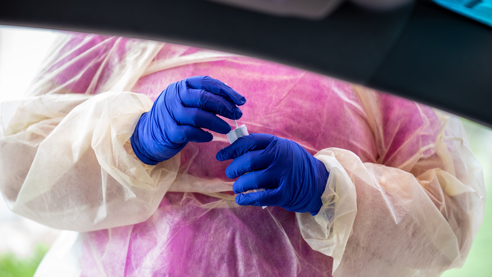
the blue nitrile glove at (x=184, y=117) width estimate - 83 mm
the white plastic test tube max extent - 127 mm
